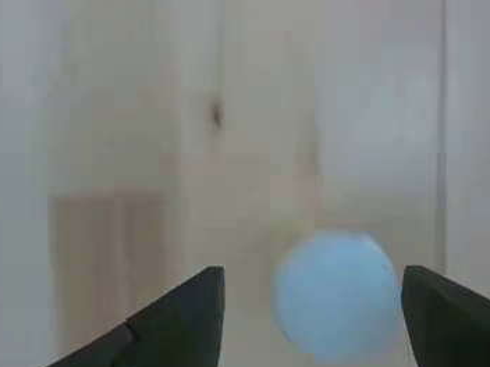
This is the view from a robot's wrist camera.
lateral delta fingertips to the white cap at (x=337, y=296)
Right: 0.4 centimetres
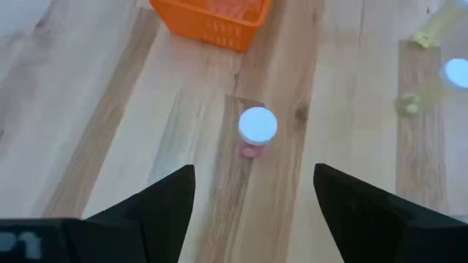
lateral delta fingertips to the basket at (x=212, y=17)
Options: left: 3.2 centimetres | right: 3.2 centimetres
left: 3.2 centimetres
